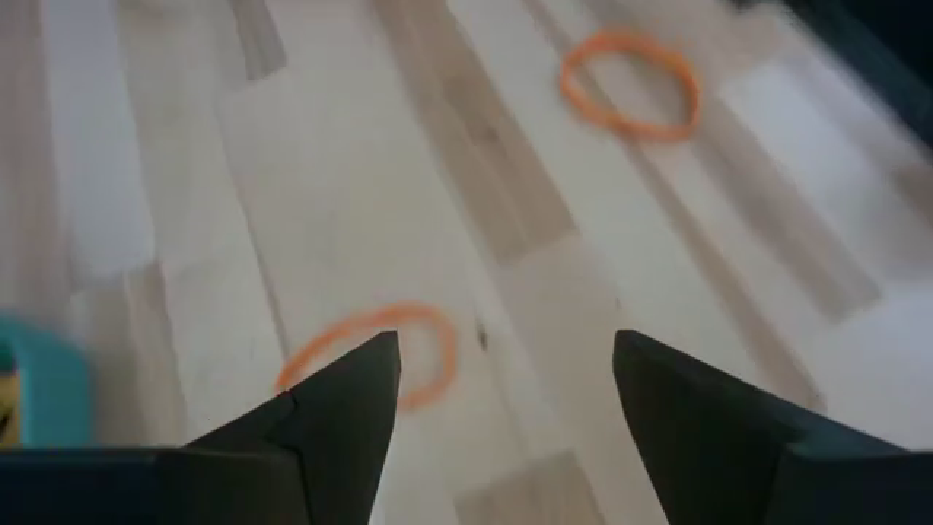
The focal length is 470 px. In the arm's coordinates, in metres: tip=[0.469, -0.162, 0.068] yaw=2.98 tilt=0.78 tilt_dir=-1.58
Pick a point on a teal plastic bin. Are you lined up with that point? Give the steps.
Teal plastic bin: at (47, 362)
Going straight down, the gripper lands at: (526, 399)
Offset right in the image ≈ -0.175 m
Offset up in the image ≈ 0.012 m
Image right, in the arm's axes = (cos(yaw), sin(yaw)) = (cos(2.98), sin(2.98)) = (-0.987, 0.161)
Image up, in the arm's axes = (-sin(yaw), cos(yaw)) = (-0.161, -0.987)
Move = offset right × image right + offset up × image up = -0.175 × (-0.987, 0.161) + 0.012 × (-0.161, -0.987) = (0.171, -0.040) m
Target = tip + move = (0.469, -0.162) + (0.171, -0.040) = (0.640, -0.202) m
Distance to move = √(0.171² + (-0.040)²) = 0.176 m
Lined up (within 0.02 m)? 0.176 ≥ 0.02, so no
